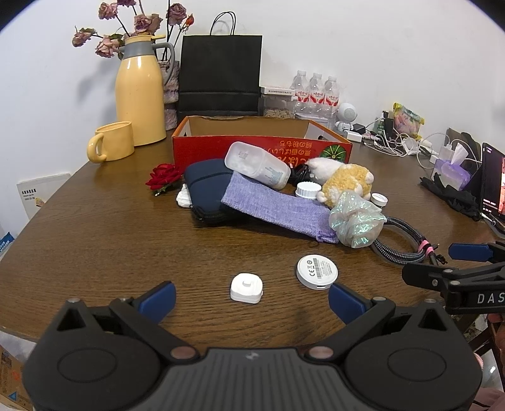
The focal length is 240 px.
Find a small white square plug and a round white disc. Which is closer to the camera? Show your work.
Small white square plug: pixel (246, 288), depth ≈ 19.6 cm
Round white disc: pixel (316, 270), depth ≈ 21.6 cm
Compare the depths: 19.6 < 21.6
Closer: small white square plug
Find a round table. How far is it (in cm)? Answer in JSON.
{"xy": [95, 240], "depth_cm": 24.2}
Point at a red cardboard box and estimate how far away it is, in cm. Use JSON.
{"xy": [205, 150], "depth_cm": 36.8}
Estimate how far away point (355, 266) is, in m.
0.236
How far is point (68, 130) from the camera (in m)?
0.687
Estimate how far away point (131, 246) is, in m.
0.240
